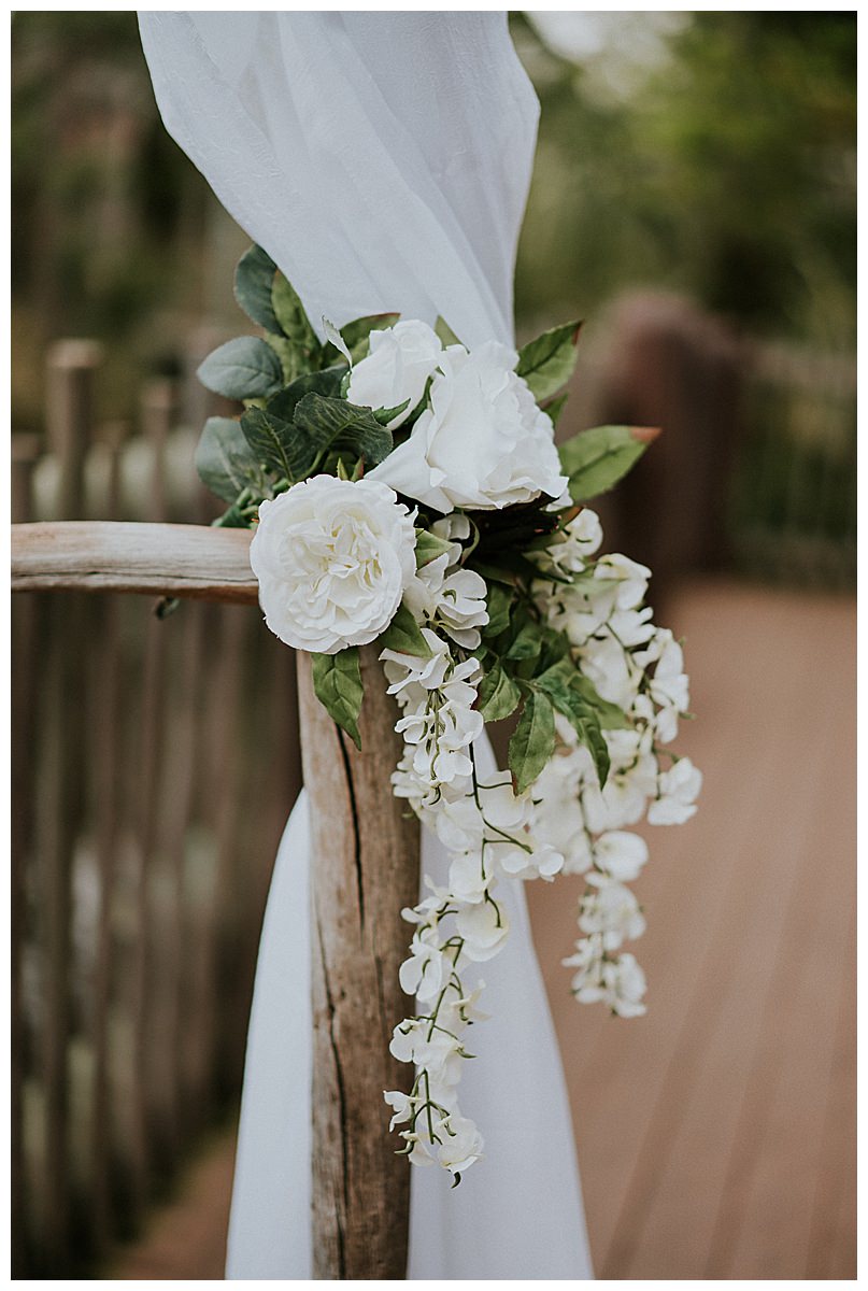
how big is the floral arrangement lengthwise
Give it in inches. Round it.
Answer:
21
